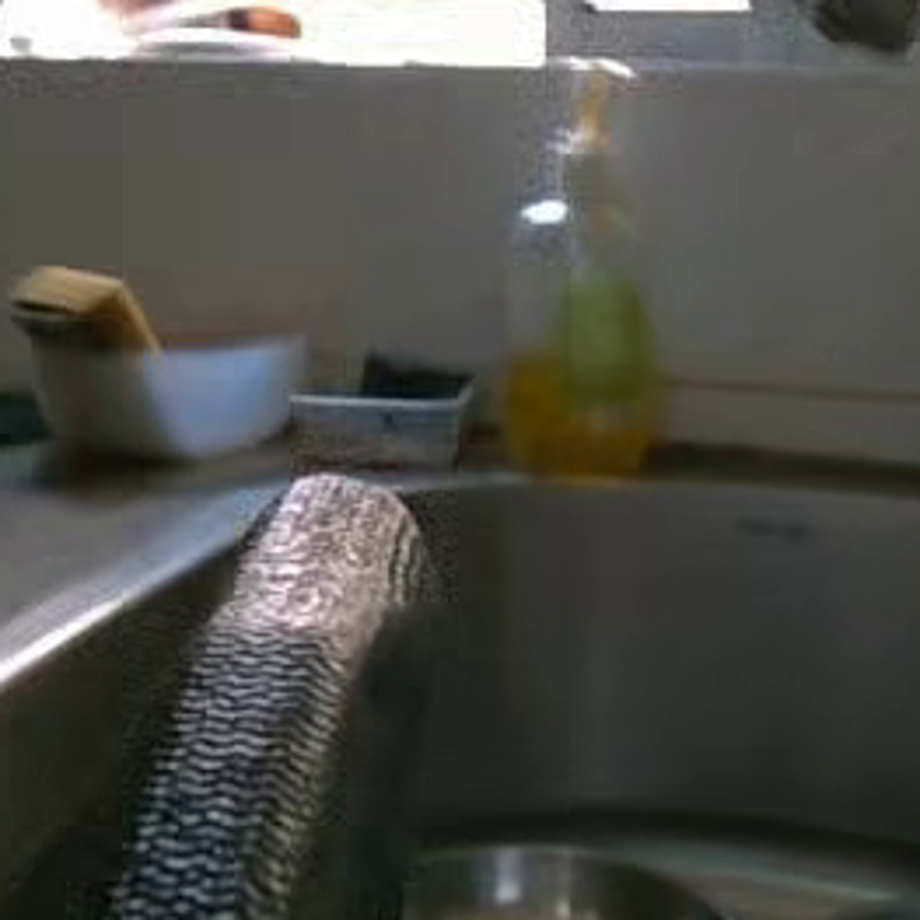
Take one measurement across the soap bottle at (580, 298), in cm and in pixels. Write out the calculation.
Actual span ≈ 18.7 cm
Opposite edges: (580, 64), (580, 473)
Span in pixels = 473 − 64 = 409 px
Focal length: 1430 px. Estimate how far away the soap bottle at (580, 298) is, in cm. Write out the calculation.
Depth = focal length × actual span ÷ span in pixels = 1430 × 18.7 ÷ 409 = 65.4 cm
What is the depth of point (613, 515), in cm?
65.8
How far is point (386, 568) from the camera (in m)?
0.087
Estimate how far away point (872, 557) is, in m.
0.638
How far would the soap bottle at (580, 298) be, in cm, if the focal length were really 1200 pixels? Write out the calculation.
Depth = focal length × actual span ÷ span in pixels = 1200 × 18.7 ÷ 409 = 54.9 cm
